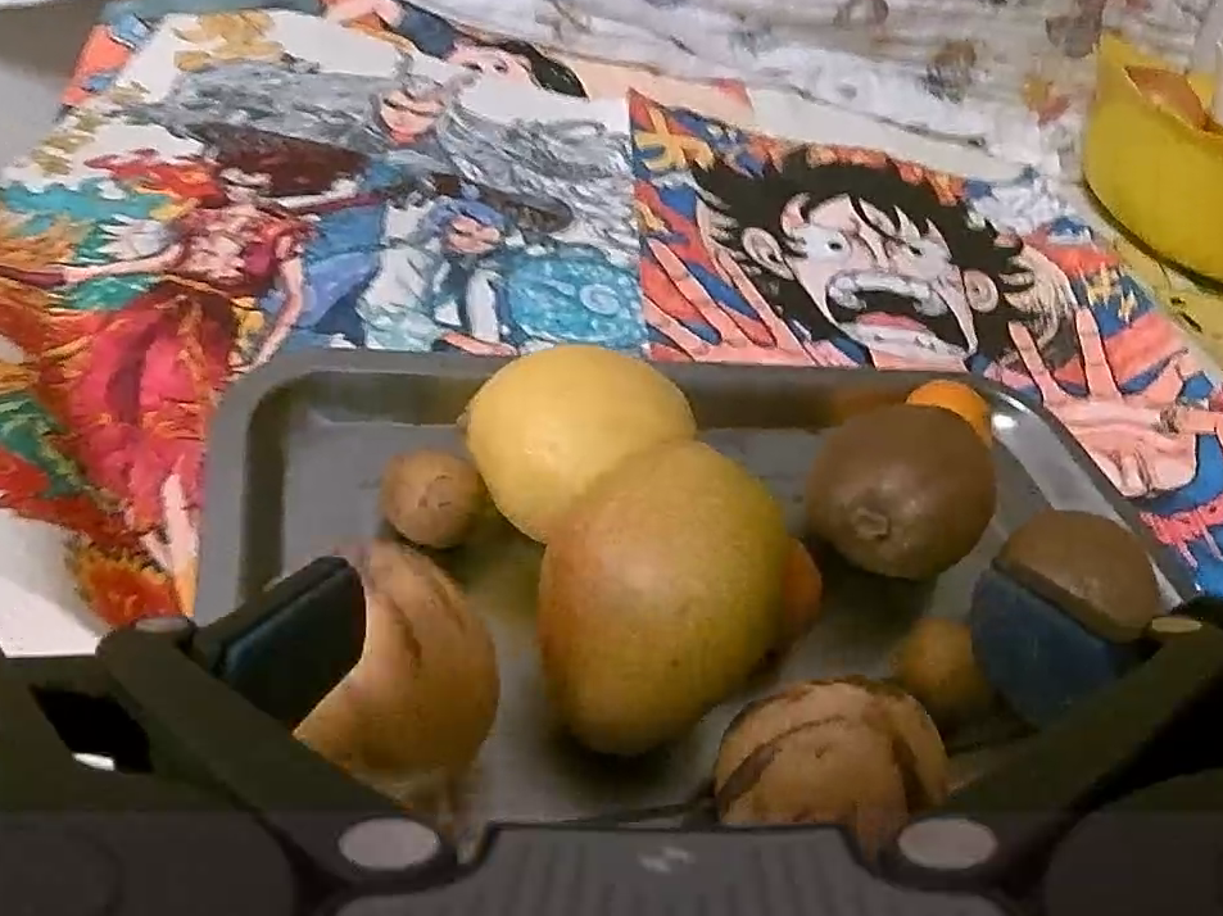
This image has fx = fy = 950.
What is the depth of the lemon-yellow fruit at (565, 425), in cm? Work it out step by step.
Actual span ≈ 5.5 cm
Endpoints: (483, 484), (653, 365)
Span in the image = √((653 − 483)² + (484 − 365)²) = 208 px
Distance from the camera = focal length × actual span / span in the image = 950 × 5.5 / 208 = 25.1 cm
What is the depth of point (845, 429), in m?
0.28
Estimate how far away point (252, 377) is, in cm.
26.4
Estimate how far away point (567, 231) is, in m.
0.40
